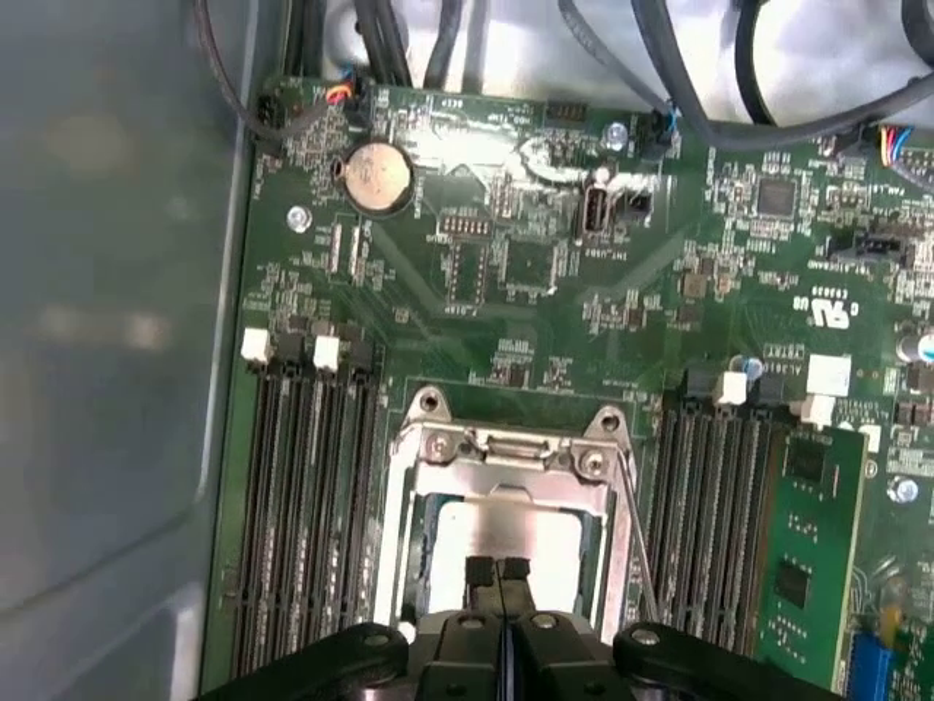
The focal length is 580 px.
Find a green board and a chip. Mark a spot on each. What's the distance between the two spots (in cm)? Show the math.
Green board: at (536, 324), depth: about 17.9 cm
Chip: at (777, 193), depth: about 17.7 cm
Gap in the image plane: about 8.5 cm
Depth gap = 17.9 - 17.7 = 0.2 cm
Straight-line distance = sqrt(gap in the image plane^2 + depth gap^2) = sqrt(8.5^2 + 0.2^2) = 8.5 cm
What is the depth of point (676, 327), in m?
0.18
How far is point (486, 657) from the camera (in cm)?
9.7
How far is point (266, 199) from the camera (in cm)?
17.9
